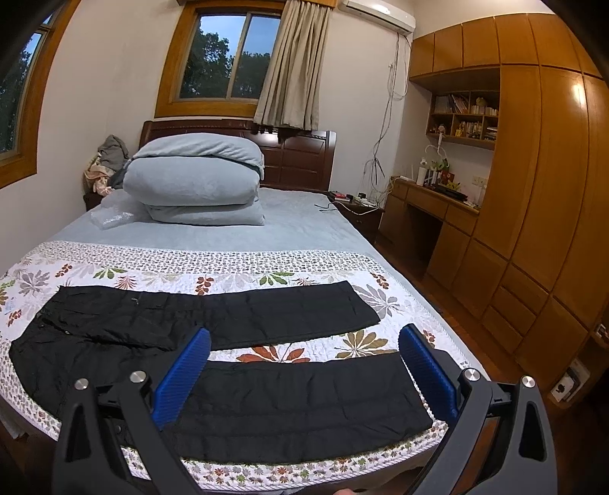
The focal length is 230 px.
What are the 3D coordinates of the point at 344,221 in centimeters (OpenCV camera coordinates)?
(25.6, -24.3, 144.4)

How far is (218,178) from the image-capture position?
1.02 metres

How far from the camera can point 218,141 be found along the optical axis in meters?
1.05

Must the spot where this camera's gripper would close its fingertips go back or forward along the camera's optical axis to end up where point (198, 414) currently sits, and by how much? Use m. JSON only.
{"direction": "forward", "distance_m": 0.183}

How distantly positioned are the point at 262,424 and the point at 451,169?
267.2cm

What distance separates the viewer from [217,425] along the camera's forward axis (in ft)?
1.00

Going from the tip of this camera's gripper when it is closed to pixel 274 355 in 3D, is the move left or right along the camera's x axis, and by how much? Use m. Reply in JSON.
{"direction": "left", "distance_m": 0.067}

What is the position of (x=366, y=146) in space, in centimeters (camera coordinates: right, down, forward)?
(62.4, -113.5, 208.6)

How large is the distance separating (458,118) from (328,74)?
135.8 centimetres

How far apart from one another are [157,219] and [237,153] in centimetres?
53.6

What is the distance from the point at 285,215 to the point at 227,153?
1.637ft

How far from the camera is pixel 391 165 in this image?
2201mm

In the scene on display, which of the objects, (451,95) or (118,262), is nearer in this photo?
(118,262)

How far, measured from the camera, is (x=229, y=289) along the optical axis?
2.214ft

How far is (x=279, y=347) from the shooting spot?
0.51 m

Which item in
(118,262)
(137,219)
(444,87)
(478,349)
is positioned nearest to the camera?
(118,262)

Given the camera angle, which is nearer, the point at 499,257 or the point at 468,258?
the point at 499,257

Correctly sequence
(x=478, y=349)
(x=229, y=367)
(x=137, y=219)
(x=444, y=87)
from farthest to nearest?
(x=444, y=87) → (x=478, y=349) → (x=137, y=219) → (x=229, y=367)

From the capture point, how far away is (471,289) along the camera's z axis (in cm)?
133.8

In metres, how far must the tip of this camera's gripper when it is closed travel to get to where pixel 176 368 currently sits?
0.07

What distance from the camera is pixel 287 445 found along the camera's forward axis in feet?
0.97

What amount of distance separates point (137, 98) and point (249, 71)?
1.13 metres

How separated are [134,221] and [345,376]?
120.5cm

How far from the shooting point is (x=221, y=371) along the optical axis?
15.87 inches

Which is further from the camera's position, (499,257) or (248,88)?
(248,88)

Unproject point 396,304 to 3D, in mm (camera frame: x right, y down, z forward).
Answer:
(301, 144, 712)

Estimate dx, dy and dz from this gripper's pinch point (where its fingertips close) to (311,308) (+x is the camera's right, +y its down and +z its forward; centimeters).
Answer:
(2.0, 9.9, 51.6)
